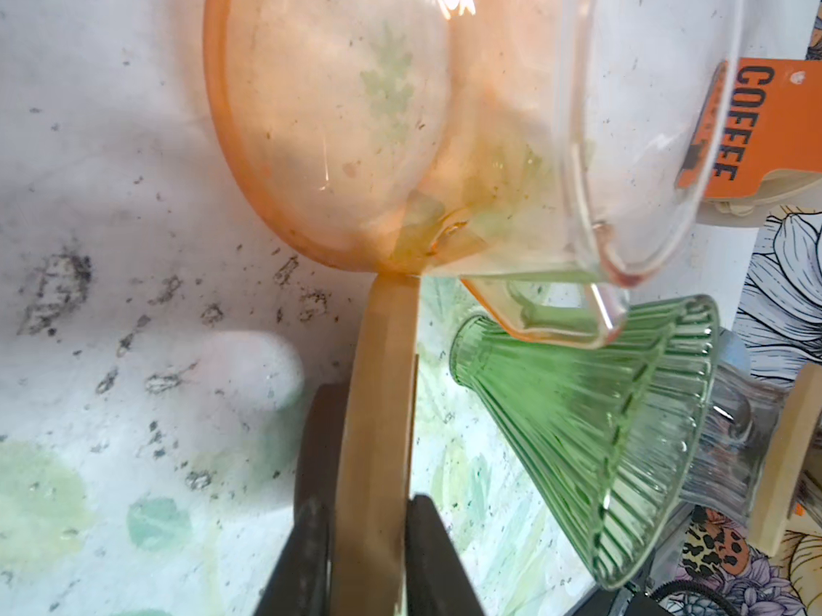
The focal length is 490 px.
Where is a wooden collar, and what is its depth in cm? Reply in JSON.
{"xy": [785, 456], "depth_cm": 23.5}
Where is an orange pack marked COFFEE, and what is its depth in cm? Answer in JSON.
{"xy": [807, 131], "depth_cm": 33.4}
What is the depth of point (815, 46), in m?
0.634
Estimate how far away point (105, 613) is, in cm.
12.8
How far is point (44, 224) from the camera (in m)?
0.102
